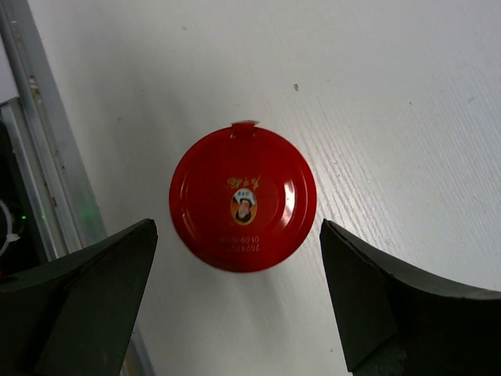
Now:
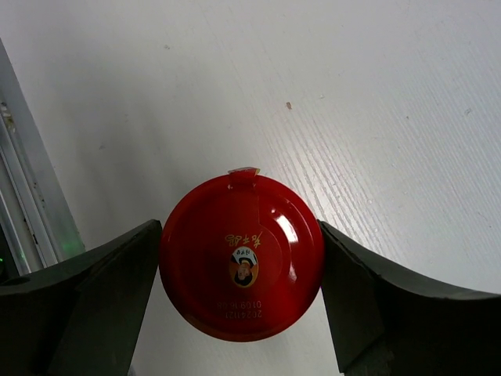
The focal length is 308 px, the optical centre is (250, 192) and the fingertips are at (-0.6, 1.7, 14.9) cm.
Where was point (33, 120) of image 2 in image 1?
[57, 92]
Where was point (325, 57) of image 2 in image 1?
[334, 43]
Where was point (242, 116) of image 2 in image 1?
[251, 95]
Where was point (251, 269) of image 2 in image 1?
[250, 208]
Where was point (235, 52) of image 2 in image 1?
[248, 35]
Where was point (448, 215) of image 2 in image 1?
[445, 199]
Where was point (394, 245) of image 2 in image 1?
[390, 224]
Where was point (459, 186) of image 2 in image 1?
[457, 171]
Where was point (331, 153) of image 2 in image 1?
[334, 133]
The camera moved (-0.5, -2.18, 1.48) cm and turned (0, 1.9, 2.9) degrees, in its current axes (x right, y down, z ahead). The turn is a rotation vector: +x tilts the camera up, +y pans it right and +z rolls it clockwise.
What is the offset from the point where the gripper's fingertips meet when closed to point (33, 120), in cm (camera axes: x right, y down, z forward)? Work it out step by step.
In image 1: (57, 92)
Lens distortion: small
Corrected for the turn = (57, 92) rotated by (0, -1.9, -2.9) degrees = (37, 100)
Shift in y = 100 − 120 = -20 px
Pixels from centre = 100 − 192 = -92 px
Depth = (focal length × move down − pixels from centre × move ahead) / shift = (308 × (-2.18) − (-92) × 1.48) / (-20) = (-671.44 − (-136.16)) / (-20) = -535.28 / (-20) = 26.8 cm
Right of the camera ≈ -19.2 cm
Down from the camera ≈ -6.4 cm
Offset = (right, down, depth) − fingertips = (-19.2, -6.4, 26.8) − (-0.6, 1.7, 14.9) = (-18.6, -8.1, 11.9) cm
Between the fingers? no
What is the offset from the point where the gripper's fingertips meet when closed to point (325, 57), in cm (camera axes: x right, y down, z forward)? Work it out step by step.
In image 1: (334, 43)
Lens distortion: small
Corrected for the turn = (334, 43) rotated by (0, -1.9, -2.9) degrees = (316, 40)
Shift in y = 40 − 57 = -17 px
Pixels from centre = 40 − 192 = -152 px
Depth = (focal length × move down − pixels from centre × move ahead) / shift = (308 × (-2.18) − (-152) × 1.48) / (-17) = (-671.44 − (-224.96)) / (-17) = -446.48 / (-17) = 26.3 cm
Right of the camera = (x − centre x) × depth / focal length = (325 − 250) × 26.3 / 308 = 6.4 cm
Down from the camera = (y − centre y) × depth / focal length = (57 − 192) × 26.3 / 308 = -11.5 cm
Offset = (right, down, depth) − fingertips = (6.4, -11.5, 26.3) − (-0.6, 1.7, 14.9) = (7.0, -13.2, 11.4) cm
Between the fingers? no
